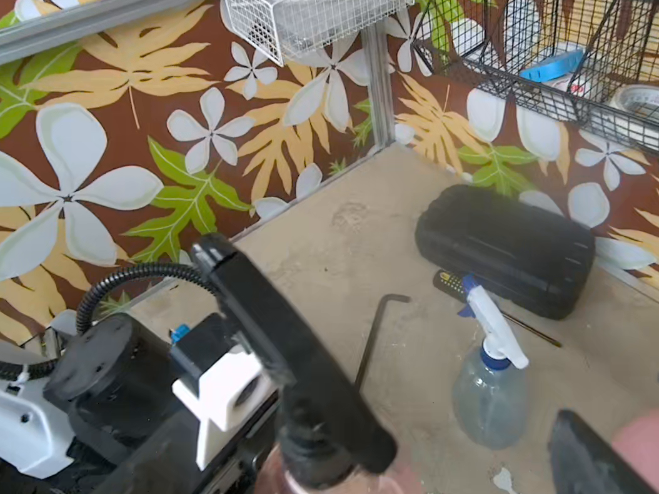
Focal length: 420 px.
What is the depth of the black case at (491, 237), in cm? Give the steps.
Real span ≈ 24.5 cm
Endpoints: (428, 207), (585, 282)
Span in pixels = √((585 - 428)² + (282 - 207)²) = 174 px
Distance = focal length · real span / span in pixels = 420 · 24.5 / 174 = 59.1 cm
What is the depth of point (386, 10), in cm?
66.4
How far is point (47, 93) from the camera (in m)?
0.56
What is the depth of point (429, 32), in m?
0.75
